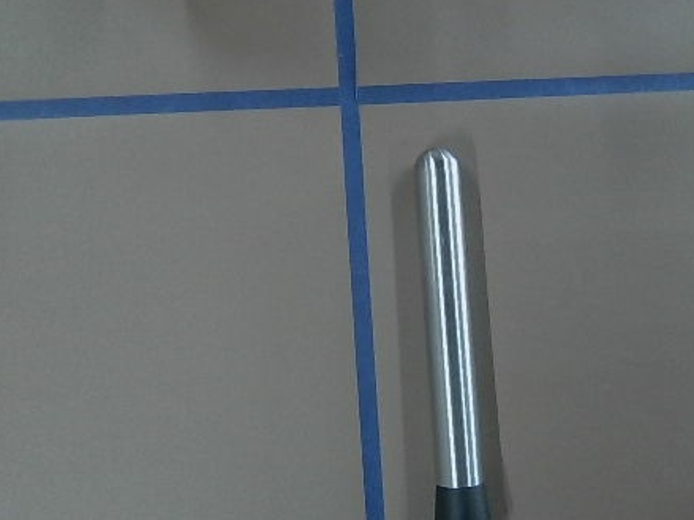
At what distance from the camera does the spot at column 487, row 283 appear, in centimeters? Leave out the unit.
Answer: 39.0
At what distance from the camera does the spot at column 105, row 122 appear, in centimeters? Leave out the unit.
Answer: 39.1
At what distance from the camera does the spot at column 225, row 307 appear, in centimeters? Leave out the unit.
Answer: 38.8
